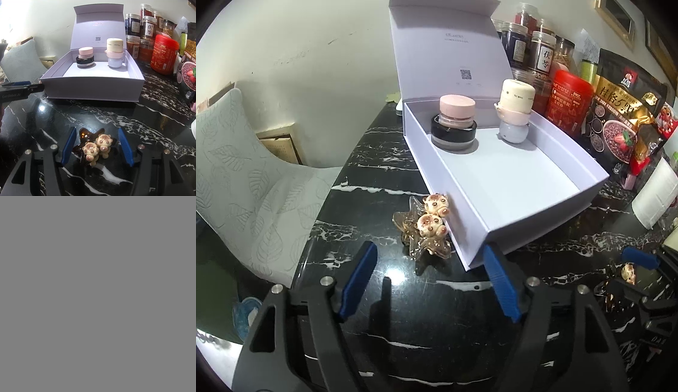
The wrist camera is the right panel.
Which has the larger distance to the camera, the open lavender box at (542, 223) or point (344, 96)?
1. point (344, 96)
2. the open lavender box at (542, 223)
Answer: 1
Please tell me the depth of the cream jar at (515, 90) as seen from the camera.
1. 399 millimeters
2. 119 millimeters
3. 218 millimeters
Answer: 3
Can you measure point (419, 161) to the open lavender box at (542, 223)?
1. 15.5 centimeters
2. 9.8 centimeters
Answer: 1
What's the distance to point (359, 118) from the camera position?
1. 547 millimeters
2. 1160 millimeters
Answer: 1
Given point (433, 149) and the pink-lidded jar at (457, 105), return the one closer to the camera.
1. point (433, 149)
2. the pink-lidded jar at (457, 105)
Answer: 1
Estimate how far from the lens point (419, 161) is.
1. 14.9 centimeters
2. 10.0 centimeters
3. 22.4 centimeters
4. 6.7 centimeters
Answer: 3
